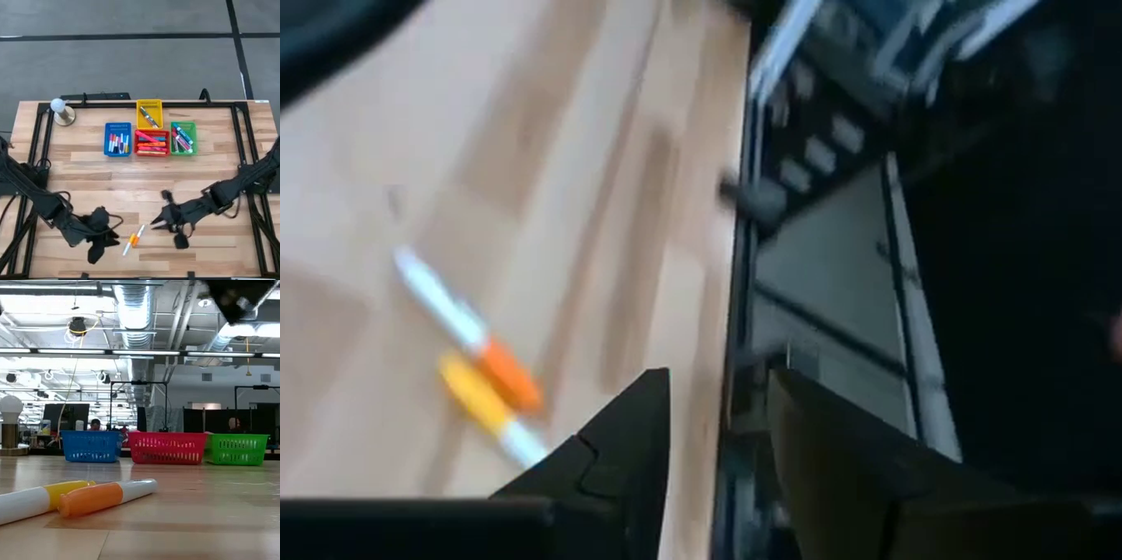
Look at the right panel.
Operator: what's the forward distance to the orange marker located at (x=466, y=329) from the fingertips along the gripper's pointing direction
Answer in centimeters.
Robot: 11.7
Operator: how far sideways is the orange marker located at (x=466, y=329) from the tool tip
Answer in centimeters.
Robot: left 10.1
